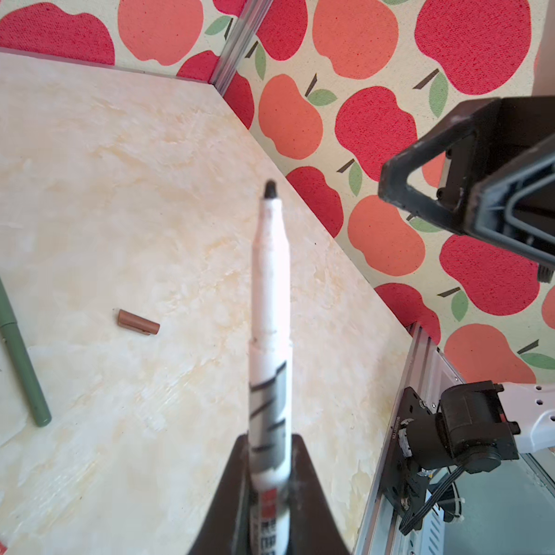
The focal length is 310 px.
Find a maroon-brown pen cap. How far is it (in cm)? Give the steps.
Pixel: (134, 322)
Edge pixels: (117, 316), (157, 331)
Size in pixels = sqrt((157 - 117)^2 + (331 - 316)^2) = 43 px
Physical size ≈ 4.1 cm
Depth = focal length * physical size / size in pixels = 310 * 4.1 / 43 = 29.6 cm
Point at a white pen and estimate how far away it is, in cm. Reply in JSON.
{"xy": [273, 318], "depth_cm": 6.6}
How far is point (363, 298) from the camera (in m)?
0.634
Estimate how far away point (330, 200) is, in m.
0.742
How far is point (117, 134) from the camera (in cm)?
45.3
